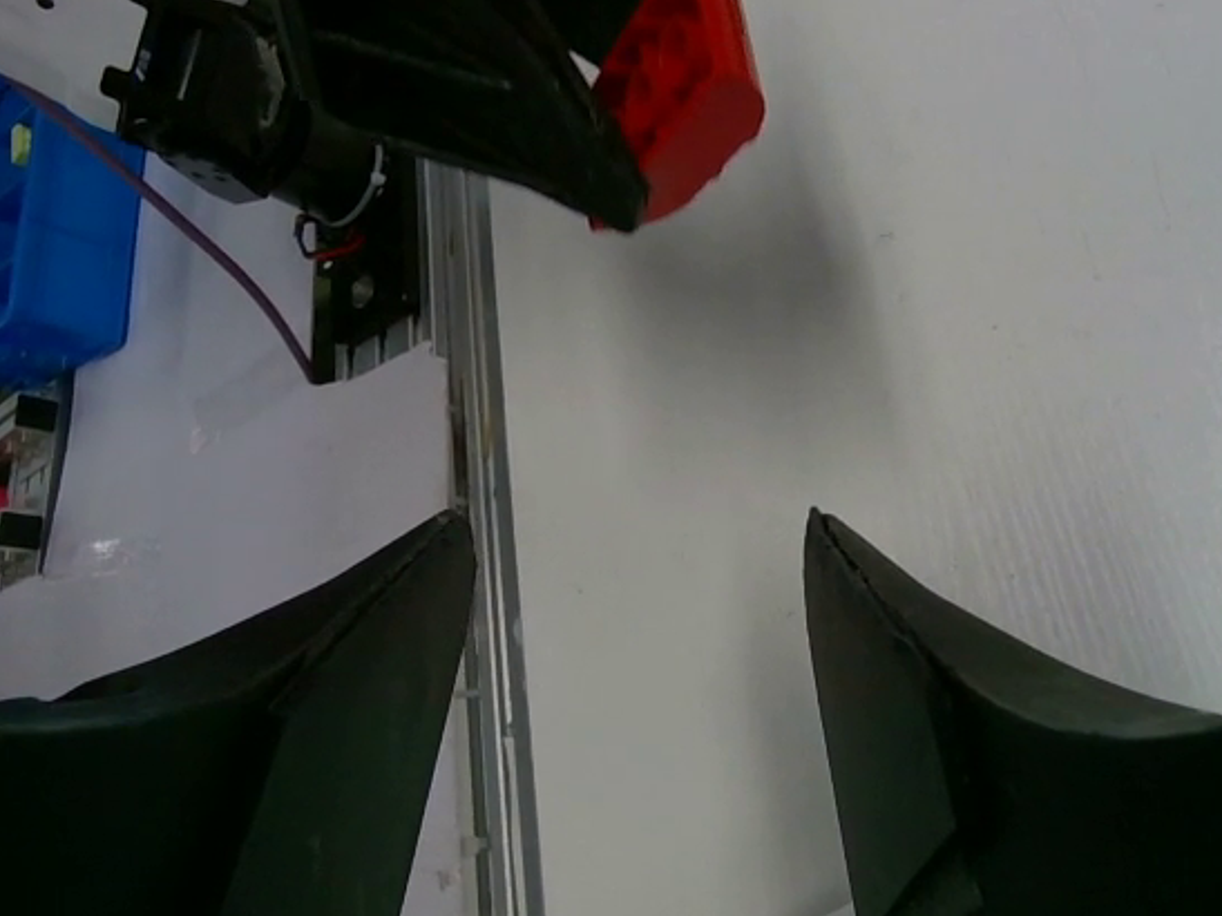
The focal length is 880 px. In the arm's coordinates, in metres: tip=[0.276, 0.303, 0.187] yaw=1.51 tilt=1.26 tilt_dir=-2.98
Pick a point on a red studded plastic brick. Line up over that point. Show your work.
Red studded plastic brick: at (678, 81)
Where the gripper would land: (949, 620)
Error right in the picture ~ 0.010 m (measured in the arm's xy plane; from this camera angle, the point appears left of the landing spot)
Error up in the picture ~ 0.088 m
Picture right, in the arm's axes = (cos(yaw), sin(yaw)) = (cos(1.51), sin(1.51)) = (0.061, 0.998)
Picture up, in the arm's axes = (-sin(yaw), cos(yaw)) = (-0.998, 0.061)
Move = error right * picture right + error up * picture up = 0.010 * (0.061, 0.998) + 0.088 * (-0.998, 0.061) = (-0.087, 0.015) m
New position = tip + move = (0.276, 0.303) + (-0.087, 0.015) = (0.189, 0.318) m
Distance to move = sqrt((-0.087)**2 + 0.015**2) = 0.088 m
Lined up before the move (within 0.02 m)? 0.088 >= 0.02, so no
